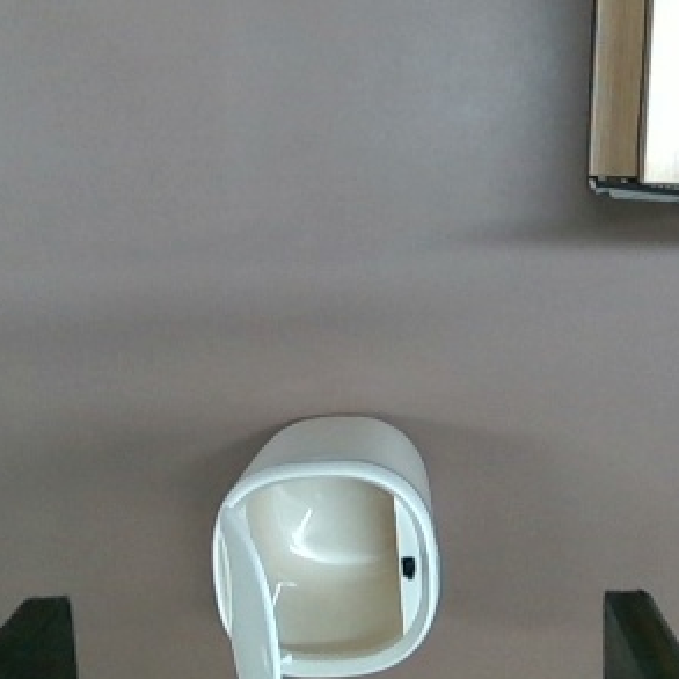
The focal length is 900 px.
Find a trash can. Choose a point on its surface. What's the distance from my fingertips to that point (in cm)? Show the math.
Where the fingertips would meet: at (348, 586), depth ~ 15.5 cm
Trash can: at (325, 531), depth ~ 65.7 cm
Forward = object depth - fingertip depth = 65.7 - 15.5 = 50.2 cm
Right of the fingertips ~ -4.8 cm
Down from the fingertips ~ 13.2 cm
Total distance = sqrt(forward**2 + right**2 + down**2) = sqrt(50.2**2 + (-4.8)**2 + 13.2**2) = 52.1 cm
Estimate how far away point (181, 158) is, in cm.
63.5
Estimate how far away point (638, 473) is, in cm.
65.6
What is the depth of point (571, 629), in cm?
67.0
